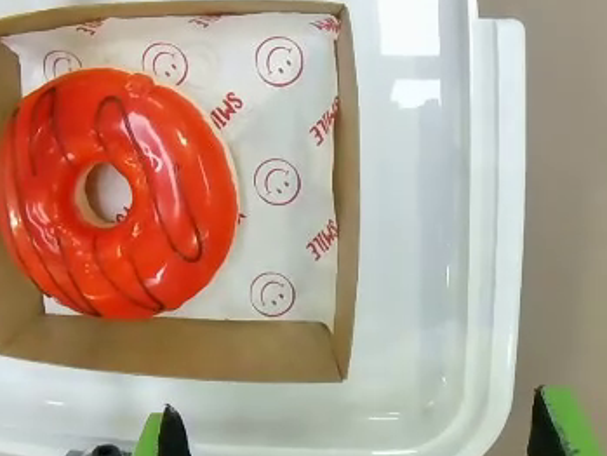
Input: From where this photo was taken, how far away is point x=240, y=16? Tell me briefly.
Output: Close to 21.4 centimetres.
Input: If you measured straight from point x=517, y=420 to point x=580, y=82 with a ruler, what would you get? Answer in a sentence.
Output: I get 14.5 centimetres.
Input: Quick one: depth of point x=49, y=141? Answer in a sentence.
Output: I'd say 20.2 centimetres.
